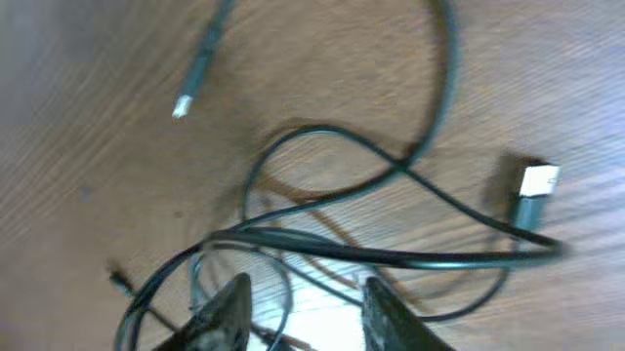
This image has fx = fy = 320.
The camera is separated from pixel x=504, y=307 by 159 mm.
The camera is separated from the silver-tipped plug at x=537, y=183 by 130 mm.
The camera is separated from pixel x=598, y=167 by 122 mm.
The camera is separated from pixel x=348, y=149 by 155 mm.
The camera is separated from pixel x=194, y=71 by 166 mm.
